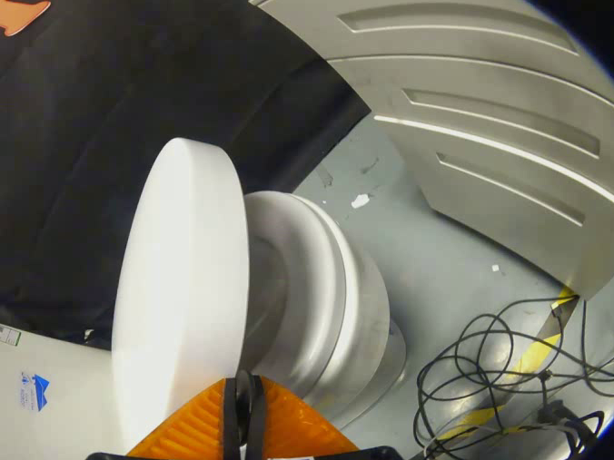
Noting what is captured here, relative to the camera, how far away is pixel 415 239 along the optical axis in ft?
2.254

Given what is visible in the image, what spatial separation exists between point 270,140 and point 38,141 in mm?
873

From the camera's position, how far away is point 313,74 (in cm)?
108.3

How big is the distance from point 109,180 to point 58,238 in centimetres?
32.2

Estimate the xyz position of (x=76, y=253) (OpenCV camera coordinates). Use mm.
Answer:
(-853, 84, 846)

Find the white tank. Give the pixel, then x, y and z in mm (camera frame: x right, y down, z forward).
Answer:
(32,404), at (-416, 317, 214)

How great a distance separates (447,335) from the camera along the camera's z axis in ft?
1.644

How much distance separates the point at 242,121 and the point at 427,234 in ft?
2.603

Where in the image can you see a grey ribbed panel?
(496, 123)

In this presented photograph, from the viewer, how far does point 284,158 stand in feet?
4.021

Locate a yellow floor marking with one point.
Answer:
(537, 349)

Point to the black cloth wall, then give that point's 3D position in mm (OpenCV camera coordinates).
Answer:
(59, 151), at (-757, -324, 649)

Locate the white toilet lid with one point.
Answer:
(183,286)

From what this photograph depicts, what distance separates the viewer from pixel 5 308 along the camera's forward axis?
684 millimetres

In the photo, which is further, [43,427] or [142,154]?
[142,154]

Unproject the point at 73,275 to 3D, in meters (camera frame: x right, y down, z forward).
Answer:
(-0.913, 0.191, 0.871)

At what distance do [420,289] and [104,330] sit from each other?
136.9 cm

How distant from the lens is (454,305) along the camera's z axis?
0.529 meters

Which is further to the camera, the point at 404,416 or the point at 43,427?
the point at 404,416

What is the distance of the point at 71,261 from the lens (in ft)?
2.769

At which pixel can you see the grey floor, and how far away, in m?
[432,259], 0.627 m

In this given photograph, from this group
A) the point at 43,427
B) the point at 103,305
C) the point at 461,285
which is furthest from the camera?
the point at 103,305

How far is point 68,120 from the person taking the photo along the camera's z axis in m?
0.623
